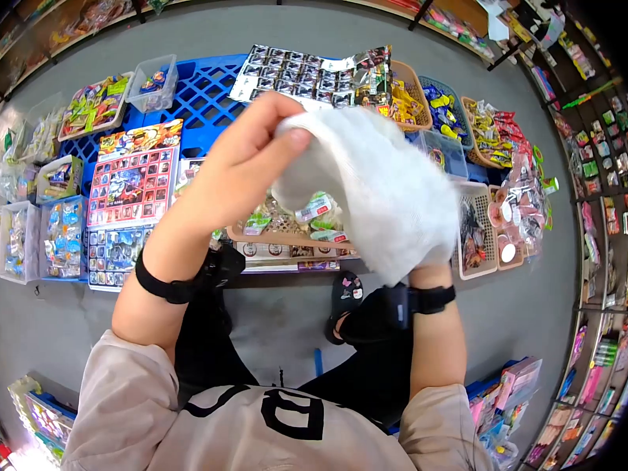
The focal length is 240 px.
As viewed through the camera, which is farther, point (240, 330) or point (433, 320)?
point (240, 330)

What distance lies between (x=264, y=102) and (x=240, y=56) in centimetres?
82.6

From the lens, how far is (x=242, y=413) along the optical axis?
0.187m

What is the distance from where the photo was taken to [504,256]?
72.3 centimetres

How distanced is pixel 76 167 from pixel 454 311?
3.542 ft

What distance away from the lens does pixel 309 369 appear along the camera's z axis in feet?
2.536

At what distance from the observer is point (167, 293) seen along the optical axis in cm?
19.2

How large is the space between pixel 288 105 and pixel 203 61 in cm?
84.6

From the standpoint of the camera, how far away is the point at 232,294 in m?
0.751

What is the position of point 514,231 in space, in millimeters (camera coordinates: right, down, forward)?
(827, -25, 731)

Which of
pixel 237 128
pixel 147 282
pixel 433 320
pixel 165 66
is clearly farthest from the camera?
pixel 165 66

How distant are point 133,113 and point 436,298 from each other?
3.274 feet

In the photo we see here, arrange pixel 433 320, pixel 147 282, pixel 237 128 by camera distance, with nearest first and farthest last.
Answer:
pixel 237 128
pixel 147 282
pixel 433 320

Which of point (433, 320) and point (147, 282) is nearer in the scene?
point (147, 282)

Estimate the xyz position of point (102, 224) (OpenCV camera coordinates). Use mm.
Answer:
(-644, -40, 529)

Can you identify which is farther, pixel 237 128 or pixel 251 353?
pixel 251 353

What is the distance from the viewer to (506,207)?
688 mm

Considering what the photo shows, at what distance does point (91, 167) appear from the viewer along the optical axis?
0.547 meters

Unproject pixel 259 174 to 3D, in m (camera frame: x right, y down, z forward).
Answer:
(-0.035, -0.040, 0.151)

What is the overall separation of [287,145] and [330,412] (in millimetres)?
290

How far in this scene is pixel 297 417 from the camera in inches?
8.33

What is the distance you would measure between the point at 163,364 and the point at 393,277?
27.0 cm

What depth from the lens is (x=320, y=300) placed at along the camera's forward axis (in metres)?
0.800
